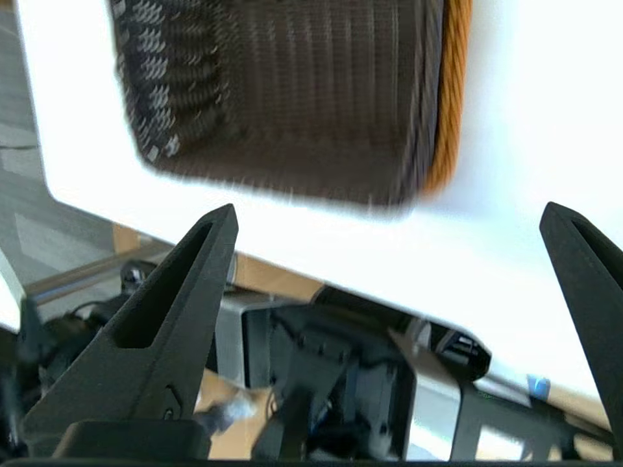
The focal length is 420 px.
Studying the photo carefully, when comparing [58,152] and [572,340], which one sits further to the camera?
[58,152]

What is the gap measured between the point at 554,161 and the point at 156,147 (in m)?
0.397

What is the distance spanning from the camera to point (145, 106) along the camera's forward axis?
446 mm

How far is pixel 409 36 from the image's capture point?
39.0 centimetres

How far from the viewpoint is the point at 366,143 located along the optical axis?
438mm

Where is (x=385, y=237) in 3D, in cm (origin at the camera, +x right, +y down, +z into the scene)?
(8.6, 0.5, 47.7)

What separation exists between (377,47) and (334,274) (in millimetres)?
266

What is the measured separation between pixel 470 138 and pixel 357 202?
0.149 m

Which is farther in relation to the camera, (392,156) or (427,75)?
(392,156)

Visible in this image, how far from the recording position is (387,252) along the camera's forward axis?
480mm

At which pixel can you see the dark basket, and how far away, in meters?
(283,97), 0.483 meters

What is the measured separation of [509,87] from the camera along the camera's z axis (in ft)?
1.201

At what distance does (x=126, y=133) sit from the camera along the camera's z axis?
680 millimetres

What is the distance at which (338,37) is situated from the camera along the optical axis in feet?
1.414

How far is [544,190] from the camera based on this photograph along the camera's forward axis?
14.64 inches

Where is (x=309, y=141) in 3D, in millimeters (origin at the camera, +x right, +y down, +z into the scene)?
(-1, -103, 471)

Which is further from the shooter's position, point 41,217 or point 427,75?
point 41,217

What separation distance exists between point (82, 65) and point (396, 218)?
0.568 meters
